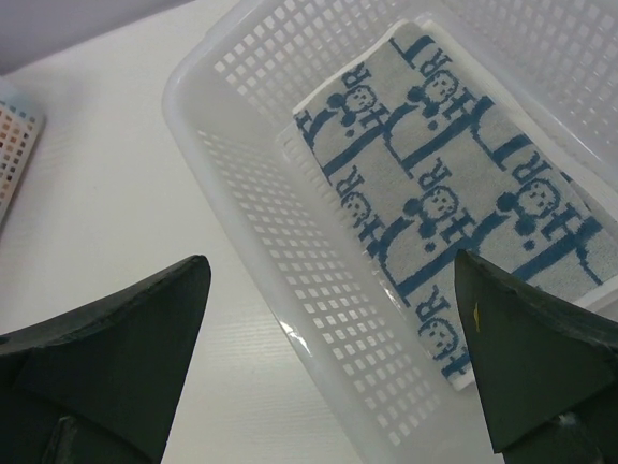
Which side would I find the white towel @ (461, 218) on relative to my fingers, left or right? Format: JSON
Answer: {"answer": "right"}
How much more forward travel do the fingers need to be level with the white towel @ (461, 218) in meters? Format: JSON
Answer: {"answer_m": 0.102}
